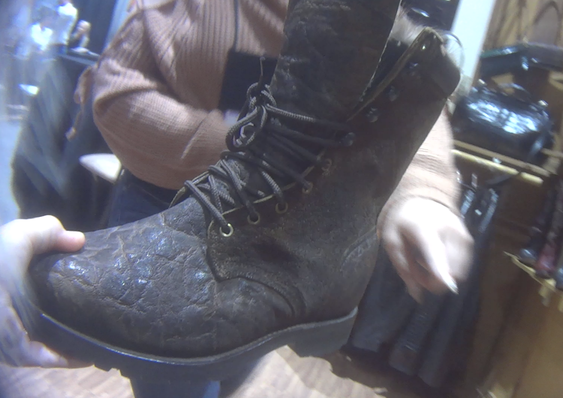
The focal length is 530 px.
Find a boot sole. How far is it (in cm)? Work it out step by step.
Pixel: (186, 367)
Edge pixels: (33, 337), (346, 342)
Apparent size = √((346 - 33)² + (342 - 337)²) = 313 px
Physical size ≈ 28.0 cm
Distance from the camera = focal length · physical size / apparent size = 530 · 28.0 / 313 = 47.4 cm
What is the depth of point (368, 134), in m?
0.516
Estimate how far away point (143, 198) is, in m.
0.636
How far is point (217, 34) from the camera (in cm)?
55.6
